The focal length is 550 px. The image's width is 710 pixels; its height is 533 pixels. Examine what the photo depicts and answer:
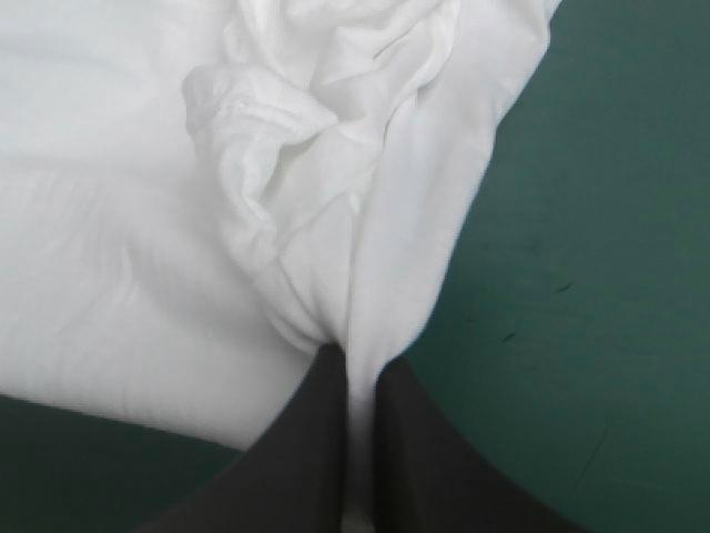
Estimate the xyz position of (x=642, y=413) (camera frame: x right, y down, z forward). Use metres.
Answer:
(0.128, 0.076, 0.245)

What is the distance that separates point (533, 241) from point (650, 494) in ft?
0.406

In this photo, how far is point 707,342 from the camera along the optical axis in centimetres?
24.1

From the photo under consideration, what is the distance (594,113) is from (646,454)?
0.152 meters

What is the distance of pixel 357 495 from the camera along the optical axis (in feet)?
0.364

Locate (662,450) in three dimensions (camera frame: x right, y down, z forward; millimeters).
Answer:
(137, 93, 244)

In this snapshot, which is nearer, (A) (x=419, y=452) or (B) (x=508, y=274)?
(A) (x=419, y=452)

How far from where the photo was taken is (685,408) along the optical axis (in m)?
0.243

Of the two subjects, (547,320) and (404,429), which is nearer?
(404,429)

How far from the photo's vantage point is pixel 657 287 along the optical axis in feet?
0.793

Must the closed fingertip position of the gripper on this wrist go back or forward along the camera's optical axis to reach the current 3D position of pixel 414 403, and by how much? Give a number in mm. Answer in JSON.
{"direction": "back", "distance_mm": 30}

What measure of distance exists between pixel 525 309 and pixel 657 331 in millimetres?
57

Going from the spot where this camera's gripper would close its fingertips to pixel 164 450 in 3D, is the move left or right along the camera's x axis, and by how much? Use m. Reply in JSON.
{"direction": "left", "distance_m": 0.090}

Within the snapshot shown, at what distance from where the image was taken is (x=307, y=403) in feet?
0.301

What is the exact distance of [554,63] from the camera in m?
0.240

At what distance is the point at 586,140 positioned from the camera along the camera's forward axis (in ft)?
0.790

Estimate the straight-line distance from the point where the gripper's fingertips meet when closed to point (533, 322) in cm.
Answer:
14.9

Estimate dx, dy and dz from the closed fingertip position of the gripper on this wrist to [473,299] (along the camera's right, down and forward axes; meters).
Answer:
(0.053, -0.005, 0.128)

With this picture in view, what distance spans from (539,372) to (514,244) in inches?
2.31

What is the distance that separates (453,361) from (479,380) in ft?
0.048

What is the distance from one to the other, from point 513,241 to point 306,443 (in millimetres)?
187

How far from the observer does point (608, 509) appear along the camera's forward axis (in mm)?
248

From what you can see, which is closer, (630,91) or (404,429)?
(404,429)

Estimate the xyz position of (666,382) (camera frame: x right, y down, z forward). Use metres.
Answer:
(0.137, 0.062, 0.243)

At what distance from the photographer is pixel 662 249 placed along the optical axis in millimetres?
241
